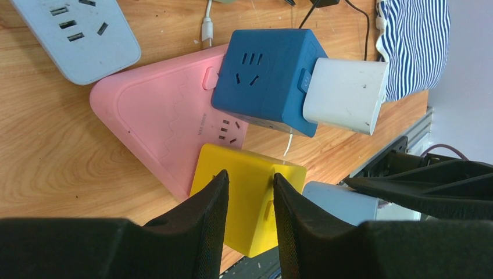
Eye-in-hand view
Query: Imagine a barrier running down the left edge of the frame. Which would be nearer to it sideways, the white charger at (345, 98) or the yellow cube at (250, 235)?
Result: The yellow cube
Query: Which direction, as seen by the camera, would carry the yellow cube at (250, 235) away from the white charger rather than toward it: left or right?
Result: Left
